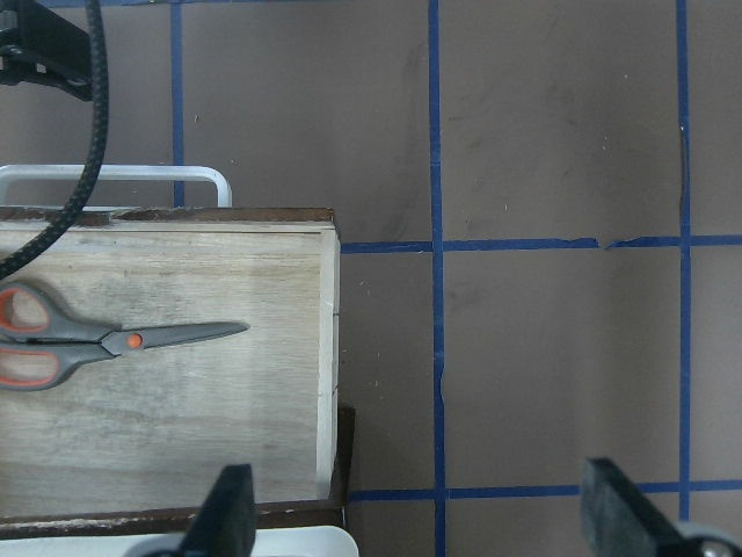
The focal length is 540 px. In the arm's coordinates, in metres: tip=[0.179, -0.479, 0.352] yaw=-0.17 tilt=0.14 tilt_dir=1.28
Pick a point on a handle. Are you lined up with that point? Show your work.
Handle: pixel (29, 368)
Spot straight below the gripper: (383, 355)
Error right in the picture ≈ -0.261 m
Error up in the picture ≈ 0.007 m (measured parallel to the ground, though from here the point appears below the landing spot)
Picture right, in the arm's axes = (cos(yaw), sin(yaw)) = (cos(-0.17), sin(-0.17)) = (0.986, -0.169)
Picture up, in the arm's axes = (-sin(yaw), cos(yaw)) = (0.169, 0.986)
Move = error right × picture right + error up × picture up = -0.261 × (0.986, -0.169) + 0.007 × (0.169, 0.986) = (-0.256, 0.051) m
New position = tip + move = (0.179, -0.479) + (-0.256, 0.051) = (-0.077, -0.428) m
Distance to move = √((-0.256)² + 0.051²) = 0.261 m
Lined up (within 0.02 m)? 0.261 ≥ 0.02, so no
